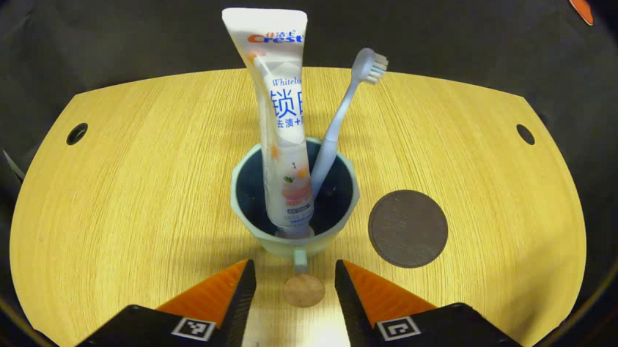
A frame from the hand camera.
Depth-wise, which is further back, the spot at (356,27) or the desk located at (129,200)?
spot at (356,27)
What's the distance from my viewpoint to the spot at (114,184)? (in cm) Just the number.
23.3
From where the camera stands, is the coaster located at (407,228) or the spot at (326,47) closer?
coaster located at (407,228)
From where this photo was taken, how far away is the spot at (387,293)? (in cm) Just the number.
10.0
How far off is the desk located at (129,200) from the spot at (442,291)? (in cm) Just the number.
37.8
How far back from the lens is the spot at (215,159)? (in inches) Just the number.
10.4
